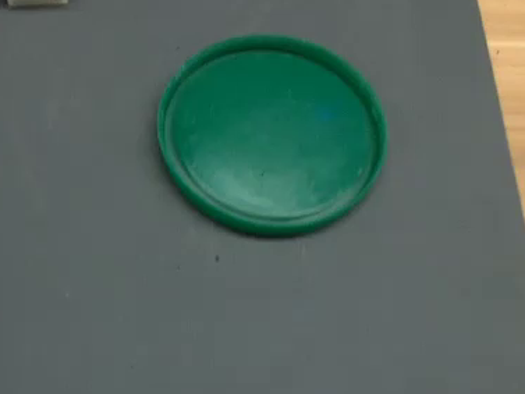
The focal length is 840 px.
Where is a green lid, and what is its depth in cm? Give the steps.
Position in the image: (272, 127)
Opposite edges: (159, 135), (385, 135)
Size in pixels = 385 − 159 = 226 px
True size ≈ 8.4 cm
Depth = focal length × true size / size in pixels = 840 × 8.4 / 226 = 31.2 cm
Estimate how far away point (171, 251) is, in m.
0.299
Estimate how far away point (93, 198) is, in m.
0.308
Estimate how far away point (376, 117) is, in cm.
32.0
